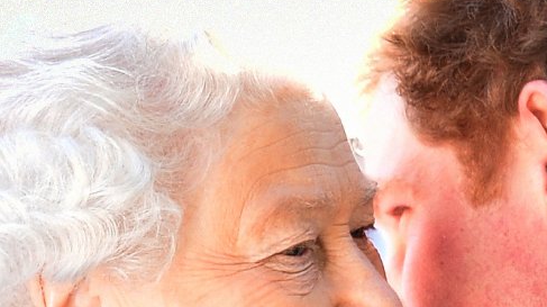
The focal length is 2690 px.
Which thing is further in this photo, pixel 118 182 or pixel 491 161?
pixel 491 161

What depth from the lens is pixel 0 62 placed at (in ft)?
12.2

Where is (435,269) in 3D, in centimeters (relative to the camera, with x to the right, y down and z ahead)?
(28, 20, 473)

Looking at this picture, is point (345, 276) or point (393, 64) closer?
point (345, 276)

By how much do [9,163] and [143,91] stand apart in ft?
0.77

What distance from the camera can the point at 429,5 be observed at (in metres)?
4.79

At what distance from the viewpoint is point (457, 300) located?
4680 mm

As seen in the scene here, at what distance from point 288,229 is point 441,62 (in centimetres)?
94

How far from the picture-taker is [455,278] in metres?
4.68

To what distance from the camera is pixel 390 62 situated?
16.0 ft

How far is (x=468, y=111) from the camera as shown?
467 cm

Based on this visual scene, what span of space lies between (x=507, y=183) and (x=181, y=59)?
978mm

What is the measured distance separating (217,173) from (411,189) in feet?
3.54

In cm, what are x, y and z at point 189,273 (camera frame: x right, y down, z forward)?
(-12, 17, 374)

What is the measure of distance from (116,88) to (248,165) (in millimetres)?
255

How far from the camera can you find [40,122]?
360 cm

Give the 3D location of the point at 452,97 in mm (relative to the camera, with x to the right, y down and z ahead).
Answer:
(313, -98, 4707)

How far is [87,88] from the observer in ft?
11.9

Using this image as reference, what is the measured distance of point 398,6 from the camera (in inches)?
193

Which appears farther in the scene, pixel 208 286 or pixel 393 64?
pixel 393 64

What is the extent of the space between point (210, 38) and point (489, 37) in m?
0.84
